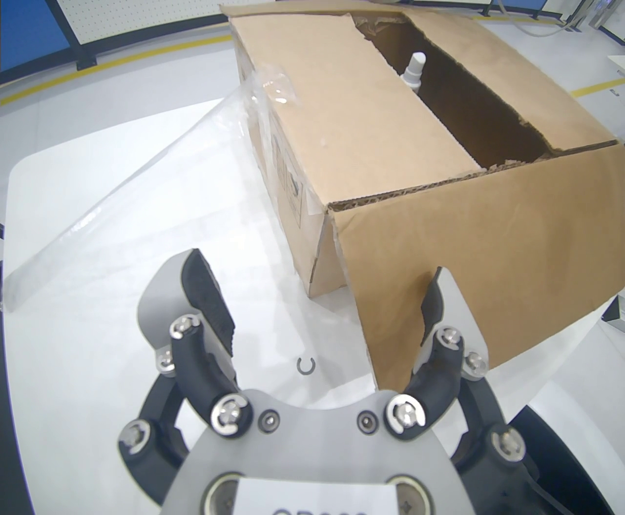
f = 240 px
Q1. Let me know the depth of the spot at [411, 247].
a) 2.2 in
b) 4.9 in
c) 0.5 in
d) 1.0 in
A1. b) 4.9 in

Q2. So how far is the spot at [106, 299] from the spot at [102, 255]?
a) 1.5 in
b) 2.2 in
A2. b) 2.2 in

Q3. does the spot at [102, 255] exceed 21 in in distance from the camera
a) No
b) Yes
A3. a) No

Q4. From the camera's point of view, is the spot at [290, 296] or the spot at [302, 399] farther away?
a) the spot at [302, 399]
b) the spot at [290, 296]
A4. b) the spot at [290, 296]

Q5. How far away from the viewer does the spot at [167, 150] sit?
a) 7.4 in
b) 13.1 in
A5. b) 13.1 in

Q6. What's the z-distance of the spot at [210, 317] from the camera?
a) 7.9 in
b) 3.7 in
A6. b) 3.7 in

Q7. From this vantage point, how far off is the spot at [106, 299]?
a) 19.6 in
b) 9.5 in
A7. b) 9.5 in

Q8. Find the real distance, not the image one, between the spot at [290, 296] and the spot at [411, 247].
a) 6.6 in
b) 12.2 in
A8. a) 6.6 in

